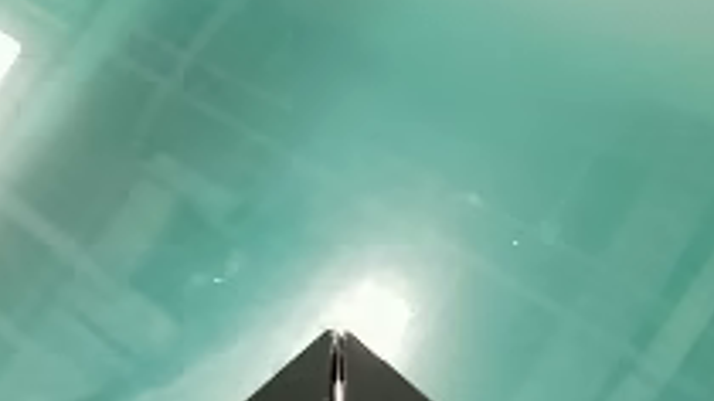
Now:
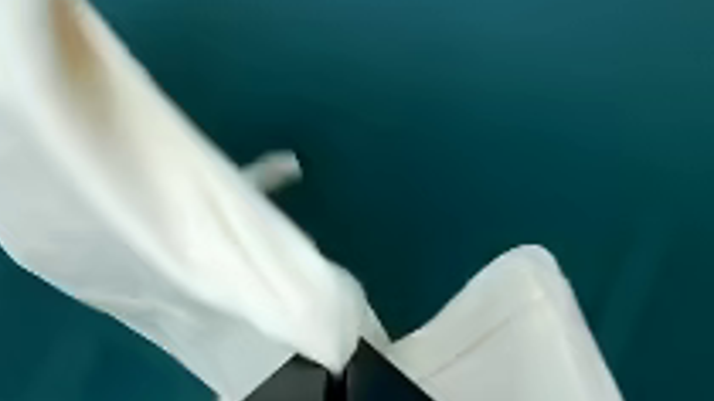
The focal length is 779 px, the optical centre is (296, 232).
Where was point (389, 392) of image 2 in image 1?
on the gripper
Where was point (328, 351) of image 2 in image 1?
moved
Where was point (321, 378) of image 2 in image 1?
on the gripper
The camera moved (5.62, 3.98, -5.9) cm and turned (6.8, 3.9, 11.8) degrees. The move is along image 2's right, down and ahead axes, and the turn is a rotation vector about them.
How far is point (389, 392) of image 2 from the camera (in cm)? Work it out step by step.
Match in image 1: it moves with the camera, so can't triangulate
Depth by eye ≈ 13.2 cm
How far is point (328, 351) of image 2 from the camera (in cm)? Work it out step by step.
Match in image 1: it moved, so can't triangulate
Depth by eye ≈ 14.9 cm
